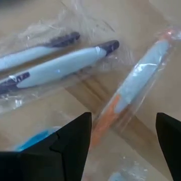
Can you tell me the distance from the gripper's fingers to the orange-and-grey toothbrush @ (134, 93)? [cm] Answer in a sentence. The gap between the jaw tips and the orange-and-grey toothbrush @ (134, 93) is about 2.0 centimetres.
